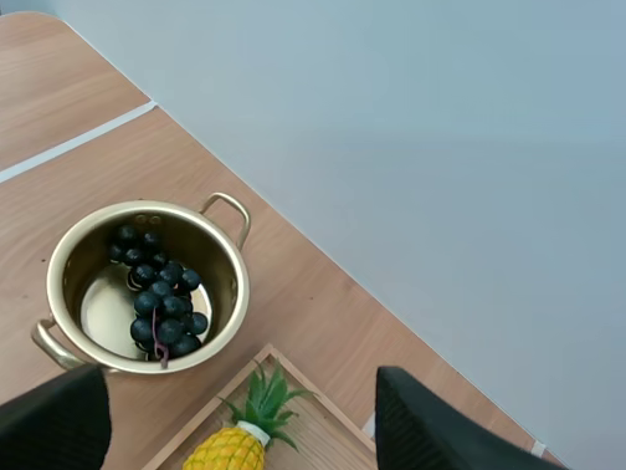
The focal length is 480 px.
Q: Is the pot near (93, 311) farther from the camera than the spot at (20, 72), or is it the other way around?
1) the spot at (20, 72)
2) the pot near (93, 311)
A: 1
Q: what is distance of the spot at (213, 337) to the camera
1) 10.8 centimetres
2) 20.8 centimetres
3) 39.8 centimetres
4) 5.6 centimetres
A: 3
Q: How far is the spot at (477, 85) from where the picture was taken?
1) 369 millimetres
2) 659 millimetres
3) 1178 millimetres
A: 1
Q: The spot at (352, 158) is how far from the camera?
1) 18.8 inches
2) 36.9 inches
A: 1
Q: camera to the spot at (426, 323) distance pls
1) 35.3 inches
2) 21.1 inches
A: 2
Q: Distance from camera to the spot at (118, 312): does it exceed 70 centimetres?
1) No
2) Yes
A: 1
